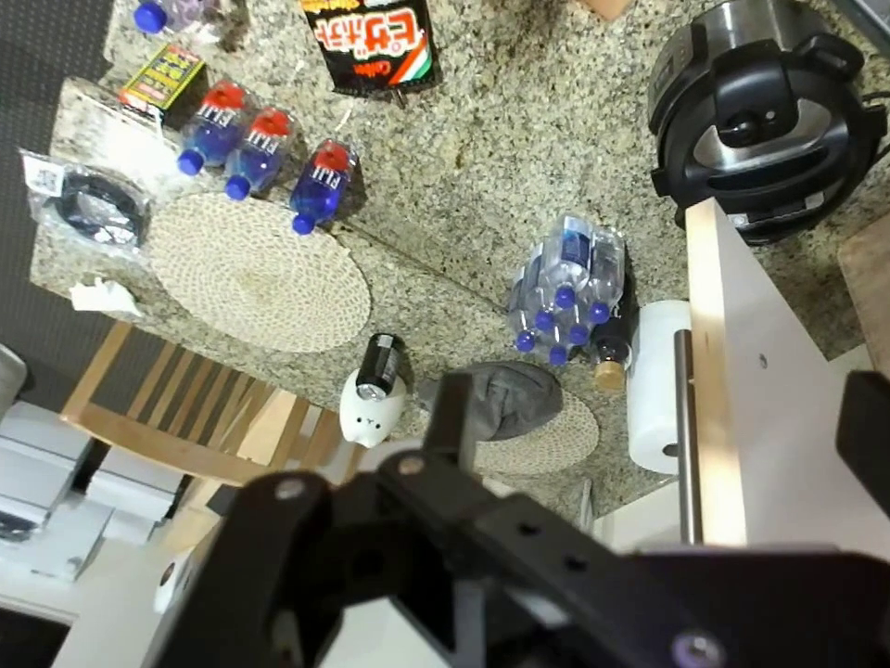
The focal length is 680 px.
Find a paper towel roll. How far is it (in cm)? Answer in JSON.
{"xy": [665, 316], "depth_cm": 124.7}
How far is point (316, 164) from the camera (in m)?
1.04
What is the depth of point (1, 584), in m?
3.37
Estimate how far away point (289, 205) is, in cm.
102.9
